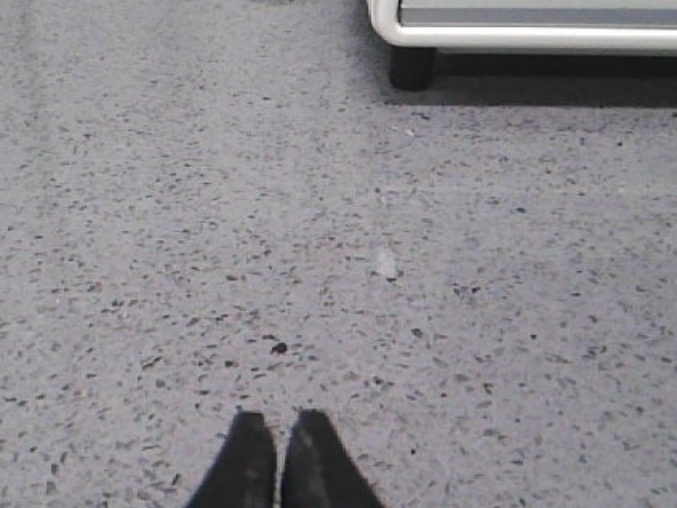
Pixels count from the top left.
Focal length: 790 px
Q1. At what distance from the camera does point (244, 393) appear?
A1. Point (244, 393) has a depth from the camera of 0.185 m.

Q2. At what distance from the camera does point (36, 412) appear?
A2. Point (36, 412) has a depth from the camera of 0.177 m.

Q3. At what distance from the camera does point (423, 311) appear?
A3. Point (423, 311) has a depth from the camera of 0.211 m.

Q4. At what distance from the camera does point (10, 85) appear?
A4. Point (10, 85) has a depth from the camera of 0.319 m.

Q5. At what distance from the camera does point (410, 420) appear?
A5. Point (410, 420) has a depth from the camera of 0.180 m.

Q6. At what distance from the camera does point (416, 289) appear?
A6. Point (416, 289) has a depth from the camera of 0.219 m.

